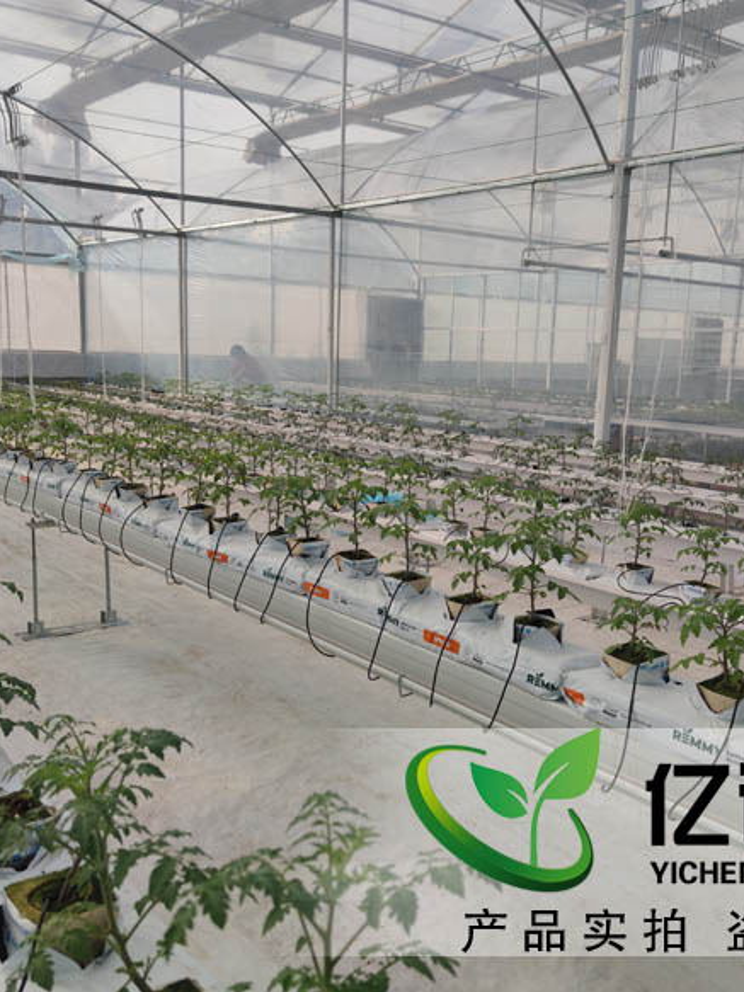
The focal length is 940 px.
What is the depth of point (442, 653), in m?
2.417
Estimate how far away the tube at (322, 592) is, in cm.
274.9
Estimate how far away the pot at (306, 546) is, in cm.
307.2
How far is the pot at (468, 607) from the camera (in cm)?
246.4
